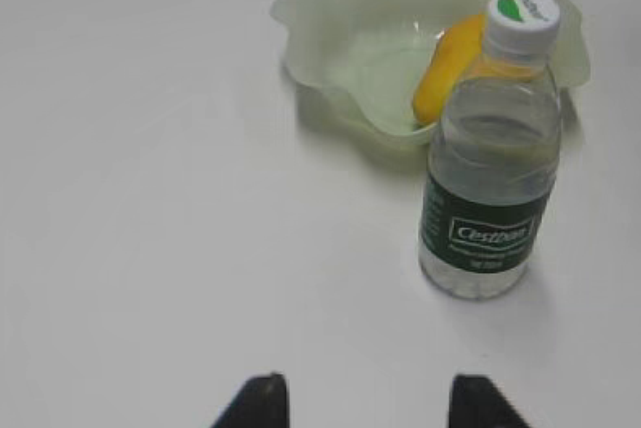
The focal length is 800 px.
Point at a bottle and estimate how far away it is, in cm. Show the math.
Location: (495, 152)
Edges: (435, 132), (558, 156)
Span in the image = sqrt((558 - 435)^2 + (156 - 132)^2) = 125 px
Real span: about 5.8 cm
Distance from the camera = focal length * real span / span in the image = 800 * 5.8 / 125 = 37.1 cm
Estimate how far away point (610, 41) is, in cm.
62.3
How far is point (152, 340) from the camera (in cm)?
41.3
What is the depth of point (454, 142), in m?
0.373
